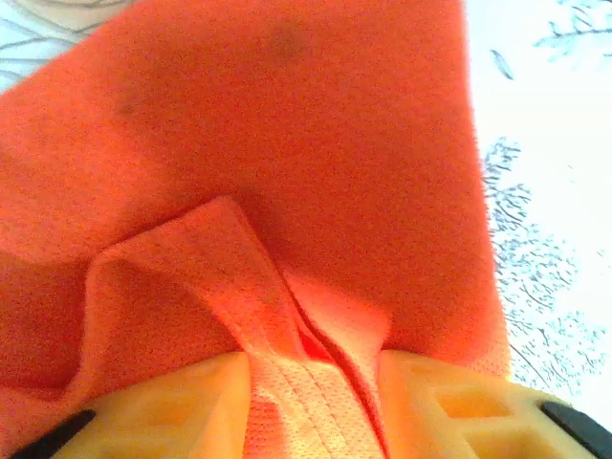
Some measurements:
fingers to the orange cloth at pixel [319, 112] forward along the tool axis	13 mm
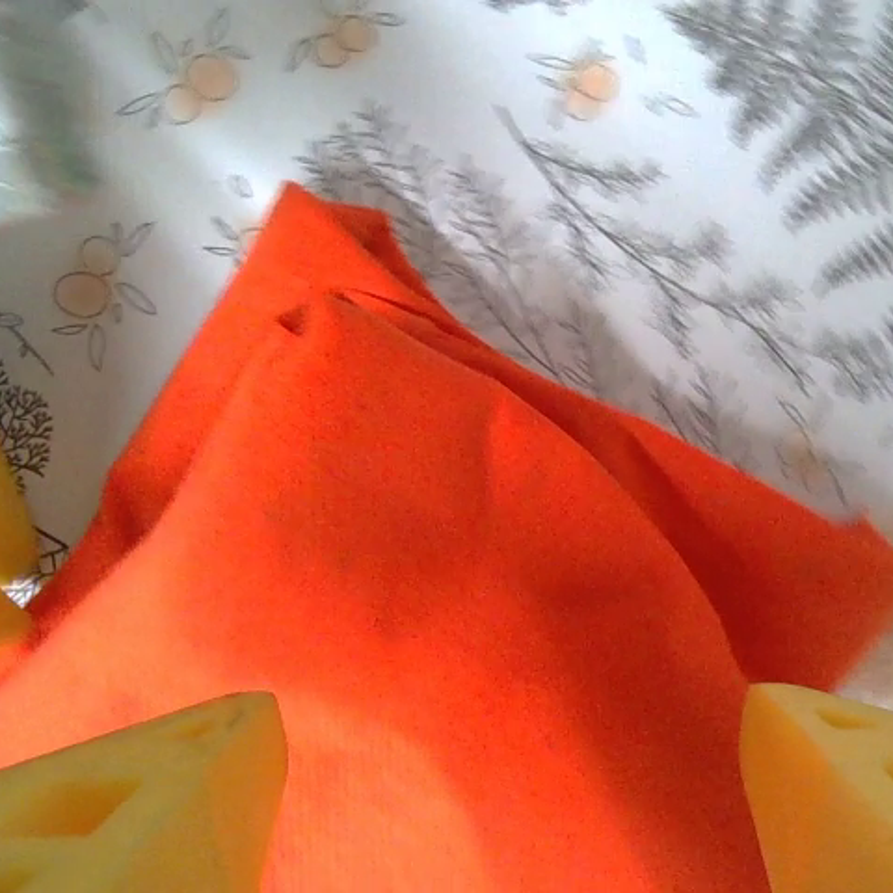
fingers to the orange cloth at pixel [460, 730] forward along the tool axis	30 mm
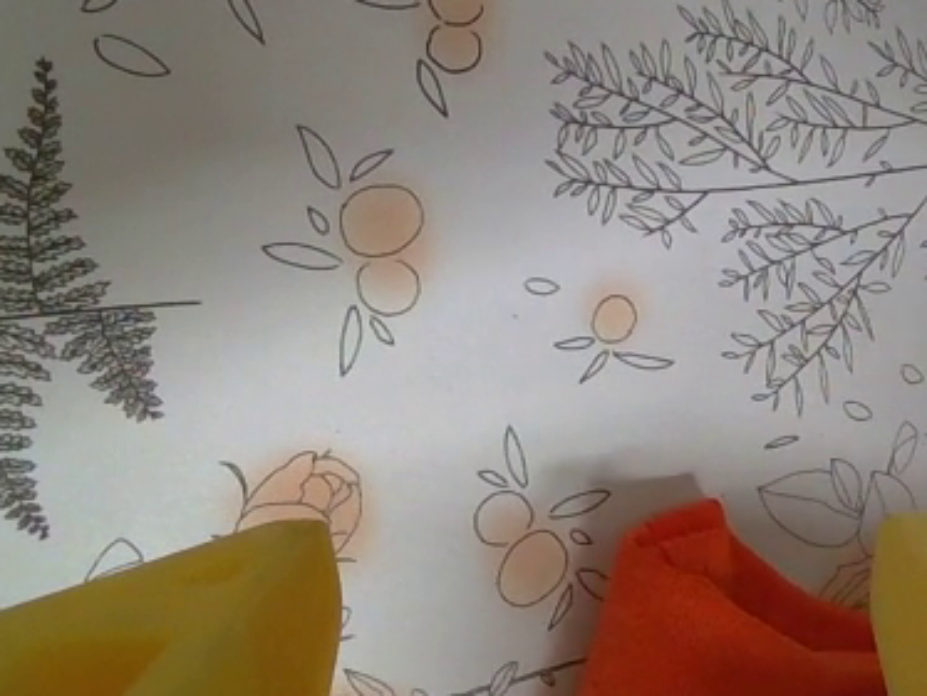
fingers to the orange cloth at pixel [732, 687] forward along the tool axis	27 mm
